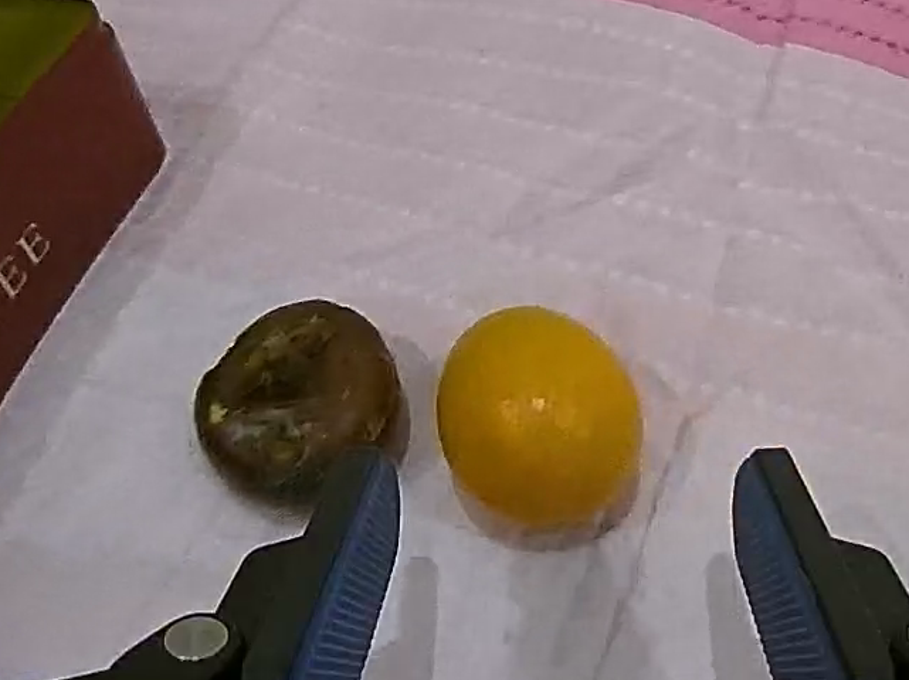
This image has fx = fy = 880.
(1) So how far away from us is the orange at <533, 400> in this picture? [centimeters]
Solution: approx. 14.3 cm
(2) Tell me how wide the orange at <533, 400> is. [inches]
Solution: approx. 1.4 in
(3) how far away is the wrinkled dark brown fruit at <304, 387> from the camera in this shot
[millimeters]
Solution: approx. 157 mm
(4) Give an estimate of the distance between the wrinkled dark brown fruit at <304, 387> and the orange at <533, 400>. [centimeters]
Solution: approx. 4.6 cm
